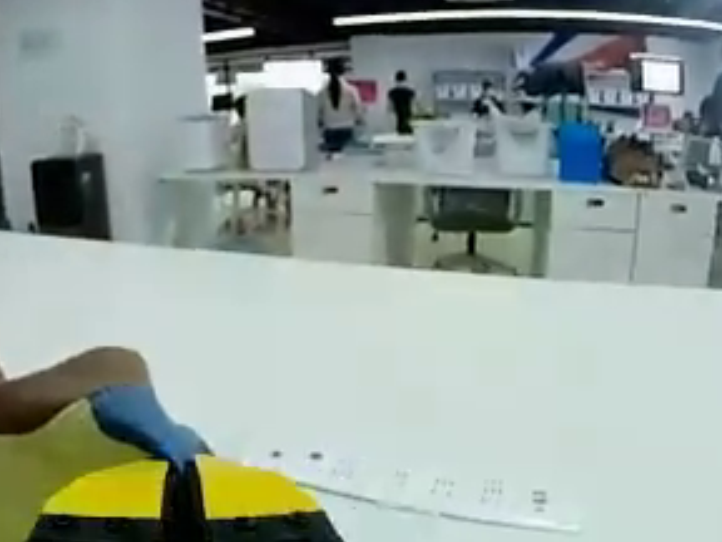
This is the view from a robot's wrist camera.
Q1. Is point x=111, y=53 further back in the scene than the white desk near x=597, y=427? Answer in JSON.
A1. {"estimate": true}

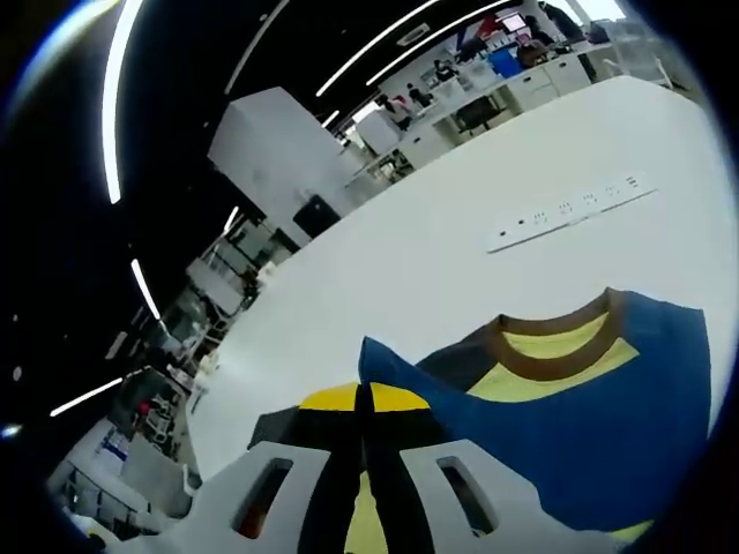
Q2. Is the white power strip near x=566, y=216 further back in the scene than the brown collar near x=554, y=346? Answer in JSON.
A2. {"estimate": true}

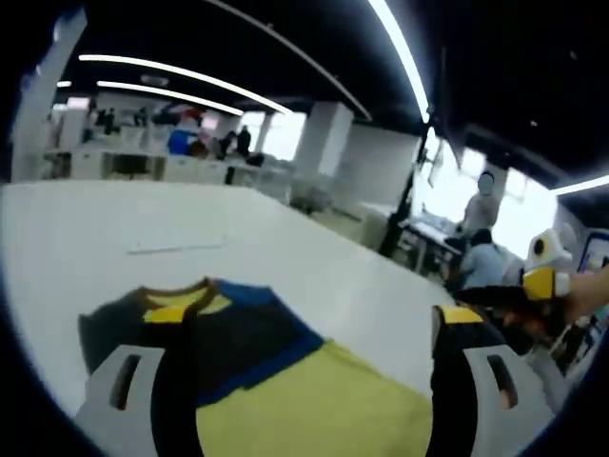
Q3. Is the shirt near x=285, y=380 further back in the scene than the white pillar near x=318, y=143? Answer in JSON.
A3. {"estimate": false}

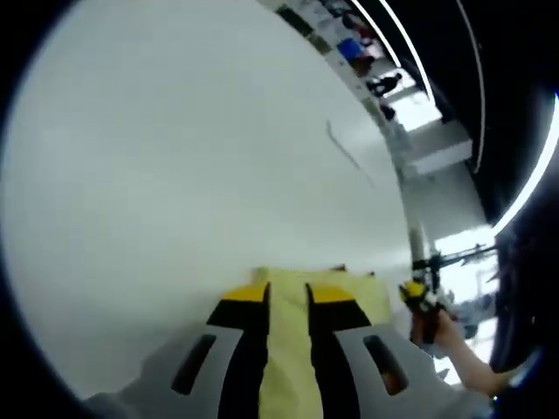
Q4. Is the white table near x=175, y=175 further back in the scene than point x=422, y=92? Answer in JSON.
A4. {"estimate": false}

